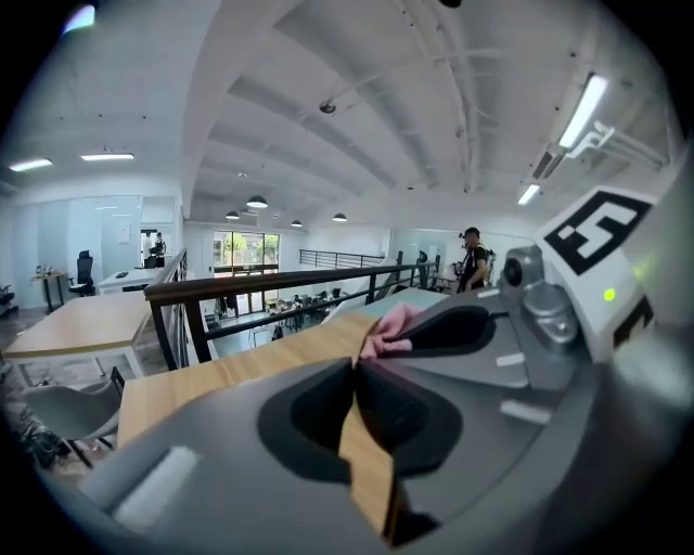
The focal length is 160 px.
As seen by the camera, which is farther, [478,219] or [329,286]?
[329,286]

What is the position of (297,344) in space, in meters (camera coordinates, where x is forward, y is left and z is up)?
(0.674, 0.242, -0.298)

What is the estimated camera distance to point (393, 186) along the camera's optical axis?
226.47 inches

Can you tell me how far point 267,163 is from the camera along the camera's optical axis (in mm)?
3947

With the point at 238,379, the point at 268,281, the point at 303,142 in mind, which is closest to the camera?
the point at 238,379

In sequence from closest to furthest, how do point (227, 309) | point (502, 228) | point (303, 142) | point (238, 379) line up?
point (238, 379) < point (303, 142) < point (502, 228) < point (227, 309)

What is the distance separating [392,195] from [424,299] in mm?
5516

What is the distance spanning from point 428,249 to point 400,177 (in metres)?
2.860

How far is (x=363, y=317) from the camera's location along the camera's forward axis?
105.5cm

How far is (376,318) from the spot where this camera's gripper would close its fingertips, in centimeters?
98.2

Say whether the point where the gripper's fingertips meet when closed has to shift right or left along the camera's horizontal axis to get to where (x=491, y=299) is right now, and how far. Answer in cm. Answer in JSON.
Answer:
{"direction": "right", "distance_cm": 10.0}

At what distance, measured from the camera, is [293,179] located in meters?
5.196

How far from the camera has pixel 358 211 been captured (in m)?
6.654

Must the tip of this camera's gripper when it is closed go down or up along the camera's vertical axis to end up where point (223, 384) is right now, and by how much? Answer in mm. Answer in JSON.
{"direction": "down", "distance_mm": 279}

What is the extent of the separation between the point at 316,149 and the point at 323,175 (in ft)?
4.209

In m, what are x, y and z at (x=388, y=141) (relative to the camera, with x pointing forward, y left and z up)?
(3.213, -0.865, 3.246)

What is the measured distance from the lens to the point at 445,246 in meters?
5.549

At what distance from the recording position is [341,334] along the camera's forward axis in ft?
2.642

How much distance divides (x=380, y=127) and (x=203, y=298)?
4122mm

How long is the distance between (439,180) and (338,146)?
3494mm

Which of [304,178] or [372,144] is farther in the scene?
[304,178]

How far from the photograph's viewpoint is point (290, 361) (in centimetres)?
55.1

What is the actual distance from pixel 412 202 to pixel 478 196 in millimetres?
2337

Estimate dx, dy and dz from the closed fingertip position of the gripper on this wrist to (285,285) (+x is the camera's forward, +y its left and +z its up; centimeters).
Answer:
(75.3, 37.5, 0.5)

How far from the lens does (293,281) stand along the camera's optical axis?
88.8 centimetres

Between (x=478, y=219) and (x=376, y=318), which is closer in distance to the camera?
(x=376, y=318)

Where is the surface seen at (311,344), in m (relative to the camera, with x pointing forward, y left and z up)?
(0.689, 0.181, -0.301)
